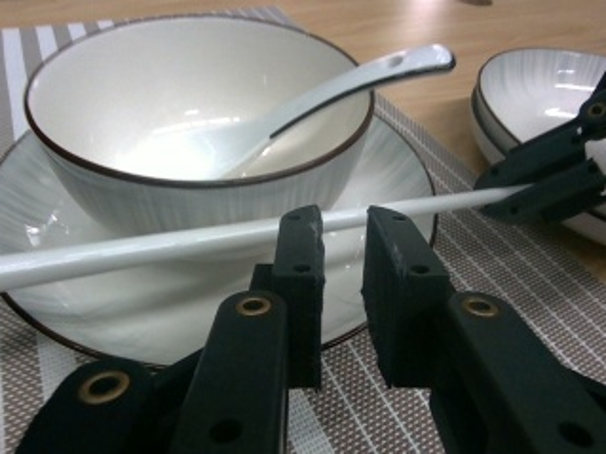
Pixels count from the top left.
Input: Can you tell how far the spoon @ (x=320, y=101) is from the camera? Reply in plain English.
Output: The camera depth at the spoon @ (x=320, y=101) is 5.8 inches.
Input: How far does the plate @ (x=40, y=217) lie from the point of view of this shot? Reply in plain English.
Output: The plate @ (x=40, y=217) has a depth from the camera of 6.5 inches.
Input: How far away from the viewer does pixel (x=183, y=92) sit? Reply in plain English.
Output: Seen from the camera, pixel (x=183, y=92) lies at a depth of 7.2 inches.
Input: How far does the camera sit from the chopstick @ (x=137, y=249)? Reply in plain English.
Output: Relative to the camera, the chopstick @ (x=137, y=249) sits at a depth of 3.8 inches.
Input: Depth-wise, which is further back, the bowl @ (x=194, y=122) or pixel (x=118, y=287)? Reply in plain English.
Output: Between the bowl @ (x=194, y=122) and pixel (x=118, y=287), the object deeper in the scene is the bowl @ (x=194, y=122).
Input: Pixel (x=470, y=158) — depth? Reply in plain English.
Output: In this image, the depth of pixel (x=470, y=158) is roughly 10.0 inches.
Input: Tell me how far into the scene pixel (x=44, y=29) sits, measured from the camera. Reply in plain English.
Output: The camera is separated from pixel (x=44, y=29) by 12.7 inches.
